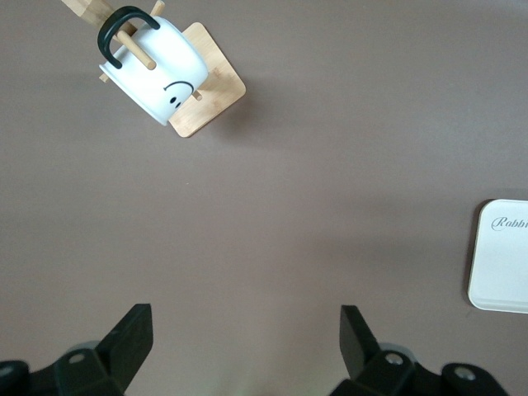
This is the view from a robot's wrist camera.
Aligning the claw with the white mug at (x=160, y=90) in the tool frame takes 10.3 centimetres to the left and 16.4 centimetres up.
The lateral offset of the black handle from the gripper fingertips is 12.4 centimetres to the left.
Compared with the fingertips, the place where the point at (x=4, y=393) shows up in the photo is lower.
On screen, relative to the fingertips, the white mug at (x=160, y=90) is higher.
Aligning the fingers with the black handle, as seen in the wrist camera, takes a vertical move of 23.1 centimetres up.
